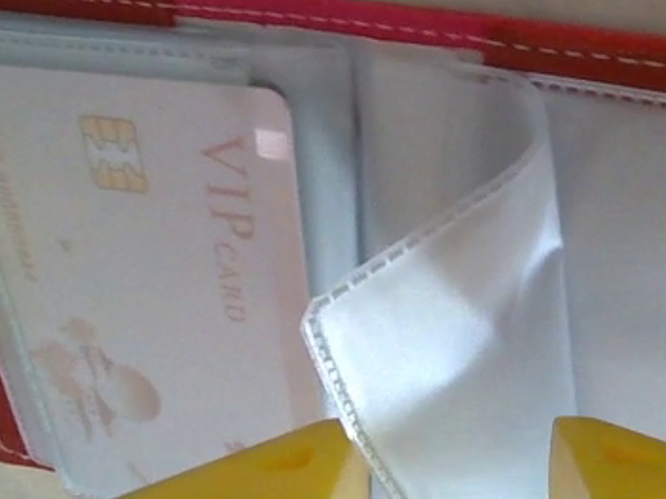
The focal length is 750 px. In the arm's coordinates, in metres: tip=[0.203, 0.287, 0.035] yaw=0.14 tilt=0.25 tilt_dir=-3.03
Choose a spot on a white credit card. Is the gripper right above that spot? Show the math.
White credit card: at (135, 211)
Going straight down, the gripper lands at: (456, 456)
Offset right in the image ≈ -0.053 m
Offset up in the image ≈ 0.021 m
Image right, in the arm's axes = (cos(yaw), sin(yaw)) = (cos(0.14), sin(0.14)) = (0.990, 0.140)
Image up, in the arm's axes = (-sin(yaw), cos(yaw)) = (-0.140, 0.990)
Move = offset right · image right + offset up · image up = -0.053 · (0.990, 0.140) + 0.021 · (-0.140, 0.990) = (-0.055, 0.013) m
New position = tip + move = (0.203, 0.287) + (-0.055, 0.013) = (0.148, 0.300) m
Distance to move = √((-0.055)² + 0.013²) = 0.057 m
Lined up (within 0.02 m)? 0.057 ≥ 0.02, so no
